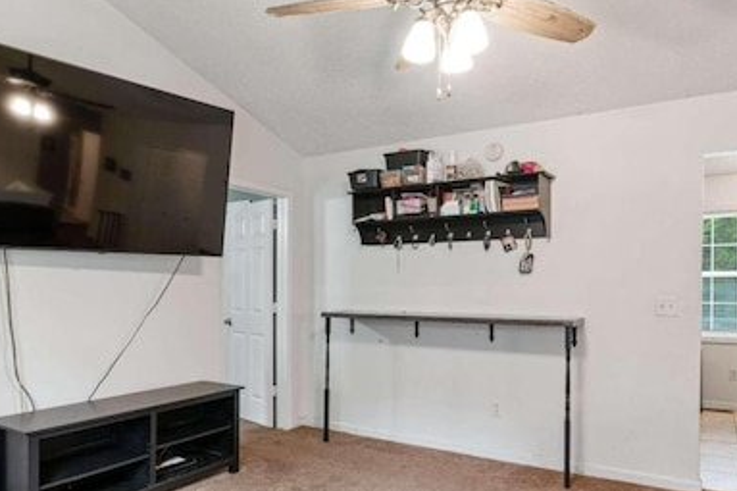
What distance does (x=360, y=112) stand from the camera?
4.18 metres

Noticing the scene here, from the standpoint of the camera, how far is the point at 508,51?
3395mm

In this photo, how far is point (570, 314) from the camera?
3.79 metres

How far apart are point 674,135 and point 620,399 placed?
1.61 metres

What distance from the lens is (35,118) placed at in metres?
2.60

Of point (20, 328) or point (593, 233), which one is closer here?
point (20, 328)

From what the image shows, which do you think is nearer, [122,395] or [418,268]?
[122,395]

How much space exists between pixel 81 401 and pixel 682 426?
3.47 m

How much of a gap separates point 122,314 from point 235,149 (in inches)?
58.6

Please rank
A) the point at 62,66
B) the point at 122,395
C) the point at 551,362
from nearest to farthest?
the point at 62,66
the point at 122,395
the point at 551,362

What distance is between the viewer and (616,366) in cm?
365

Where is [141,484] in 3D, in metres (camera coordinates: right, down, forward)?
(-1.23, 1.29, 2.93)

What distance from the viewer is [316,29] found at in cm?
338

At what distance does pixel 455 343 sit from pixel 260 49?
2.39 meters

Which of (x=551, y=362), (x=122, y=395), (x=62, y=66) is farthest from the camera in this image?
(x=551, y=362)

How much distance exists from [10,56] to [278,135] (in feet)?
7.42

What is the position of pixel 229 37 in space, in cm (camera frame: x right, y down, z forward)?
(-84, -123, 352)

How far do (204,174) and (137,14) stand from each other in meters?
1.00

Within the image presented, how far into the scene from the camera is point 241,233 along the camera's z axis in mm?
4900

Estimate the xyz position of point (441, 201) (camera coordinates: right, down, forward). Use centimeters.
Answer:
(50, -30, 413)

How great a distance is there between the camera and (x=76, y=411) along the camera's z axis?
9.27ft

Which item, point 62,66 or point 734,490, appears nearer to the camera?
point 62,66

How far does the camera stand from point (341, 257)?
475 cm
